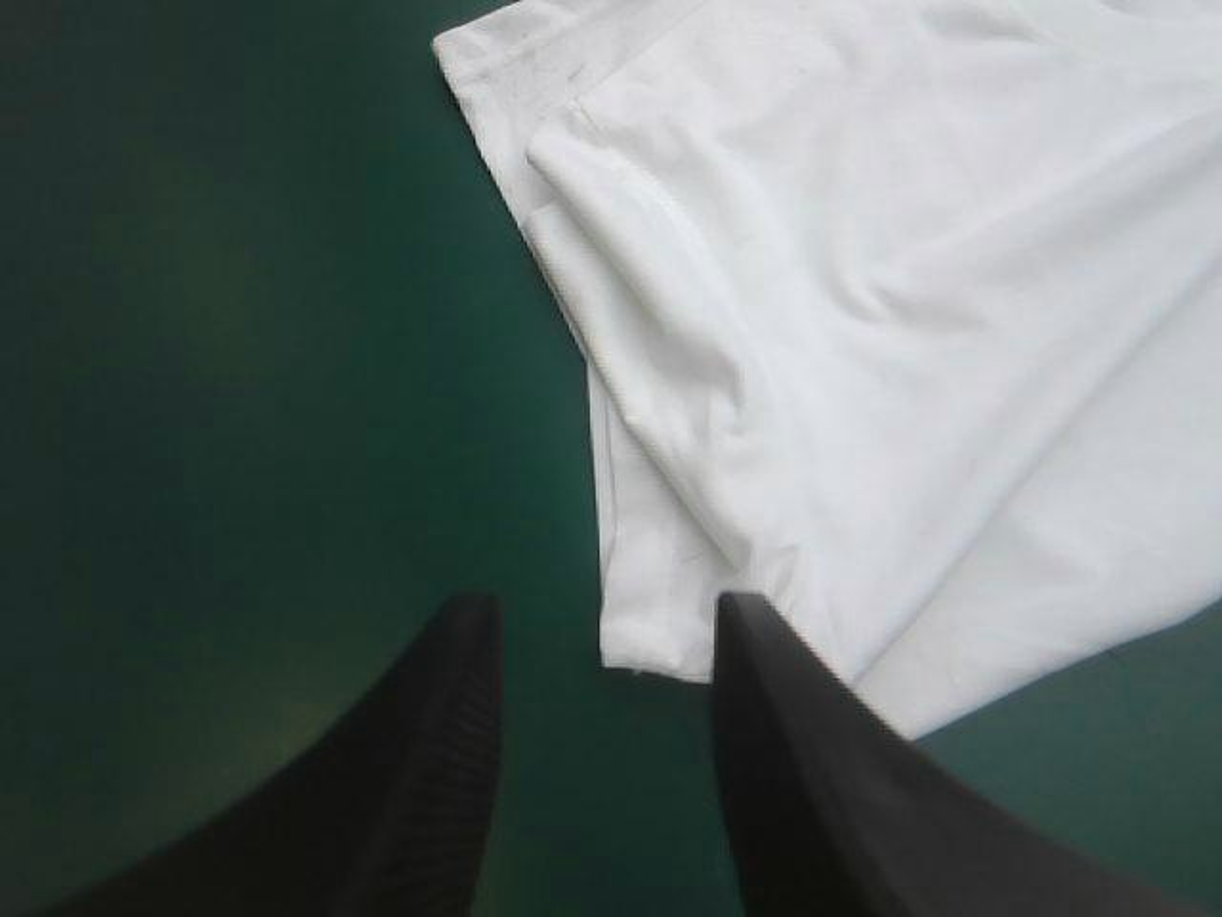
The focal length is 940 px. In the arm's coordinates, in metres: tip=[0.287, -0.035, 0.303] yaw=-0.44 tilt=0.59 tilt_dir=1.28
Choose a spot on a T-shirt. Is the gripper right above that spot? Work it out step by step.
T-shirt: at (917, 325)
Where the gripper would land: (674, 635)
Offset right in the picture ≈ 0.092 m
Offset up in the picture ≈ 0.107 m
Picture right, in the arm's axes = (cos(yaw), sin(yaw)) = (cos(-0.44), sin(-0.44)) = (0.905, -0.426)
Picture up, in the arm's axes = (-sin(yaw), cos(yaw)) = (0.426, 0.905)
Move = offset right × picture right + offset up × picture up = 0.092 × (0.905, -0.426) + 0.107 × (0.426, 0.905) = (0.129, 0.058) m
New position = tip + move = (0.287, -0.035) + (0.129, 0.058) = (0.416, 0.023) m
Length of the move = √(0.129² + 0.058²) = 0.141 m
Lined up (within 0.02 m)? 0.141 ≥ 0.02, so no
